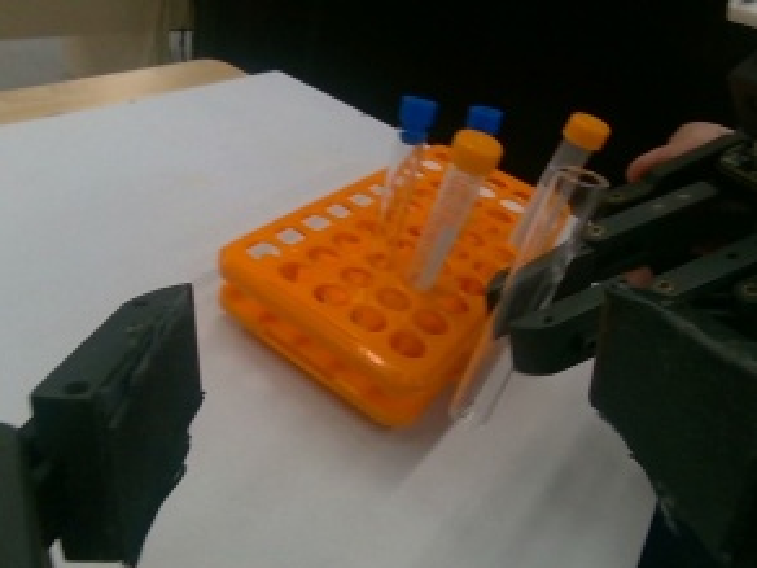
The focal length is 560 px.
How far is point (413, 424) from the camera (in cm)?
28.7
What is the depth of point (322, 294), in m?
0.280
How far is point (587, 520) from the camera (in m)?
0.263
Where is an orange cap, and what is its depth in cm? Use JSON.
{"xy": [475, 149], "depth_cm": 23.5}
